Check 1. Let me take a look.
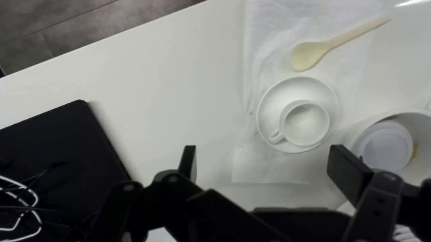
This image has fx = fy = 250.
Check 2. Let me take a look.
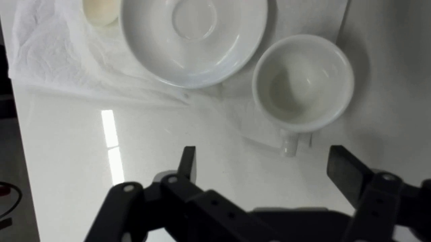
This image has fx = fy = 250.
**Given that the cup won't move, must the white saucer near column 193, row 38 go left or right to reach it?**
right

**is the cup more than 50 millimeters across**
yes

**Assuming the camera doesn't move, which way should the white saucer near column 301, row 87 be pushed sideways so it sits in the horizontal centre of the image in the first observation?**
left

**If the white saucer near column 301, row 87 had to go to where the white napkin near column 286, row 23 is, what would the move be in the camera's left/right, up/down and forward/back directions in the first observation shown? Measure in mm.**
26 millimeters left, 84 millimeters up, 18 millimeters back

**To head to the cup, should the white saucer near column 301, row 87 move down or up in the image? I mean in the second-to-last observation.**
down

